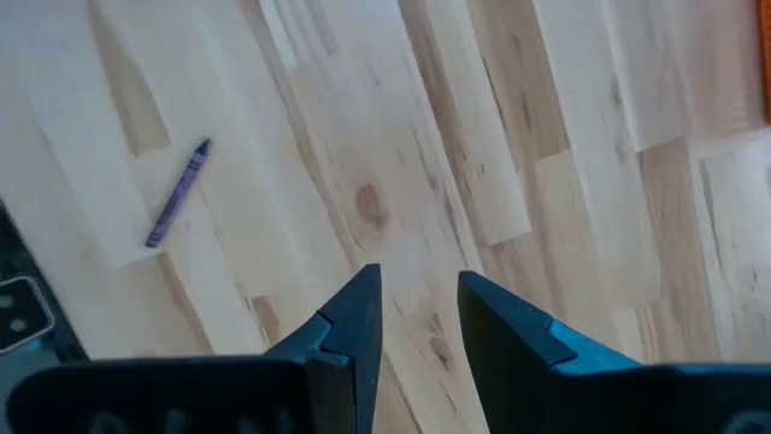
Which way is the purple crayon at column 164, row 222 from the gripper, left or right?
Left.
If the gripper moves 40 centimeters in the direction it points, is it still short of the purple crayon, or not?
No.
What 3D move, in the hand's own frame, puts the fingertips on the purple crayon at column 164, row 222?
17.8 centimeters left, 4.8 centimeters down, 17.0 centimeters forward.
